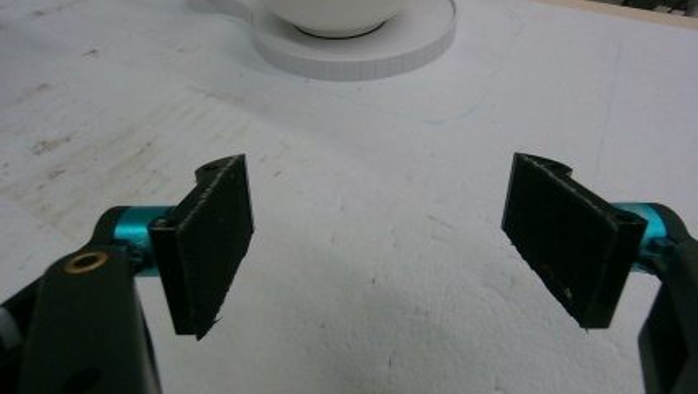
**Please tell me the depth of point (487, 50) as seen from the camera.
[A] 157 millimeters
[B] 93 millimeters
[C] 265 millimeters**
[C] 265 millimeters

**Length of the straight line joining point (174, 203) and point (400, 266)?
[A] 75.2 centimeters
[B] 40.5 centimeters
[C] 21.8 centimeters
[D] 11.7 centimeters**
[D] 11.7 centimeters

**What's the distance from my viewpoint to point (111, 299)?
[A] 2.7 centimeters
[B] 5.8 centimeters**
[B] 5.8 centimeters

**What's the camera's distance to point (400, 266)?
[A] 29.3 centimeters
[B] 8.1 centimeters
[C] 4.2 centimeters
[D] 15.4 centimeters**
[D] 15.4 centimeters

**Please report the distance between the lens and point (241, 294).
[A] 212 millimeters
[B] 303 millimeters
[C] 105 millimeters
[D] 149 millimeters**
[D] 149 millimeters

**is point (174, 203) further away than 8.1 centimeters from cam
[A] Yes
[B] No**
[A] Yes

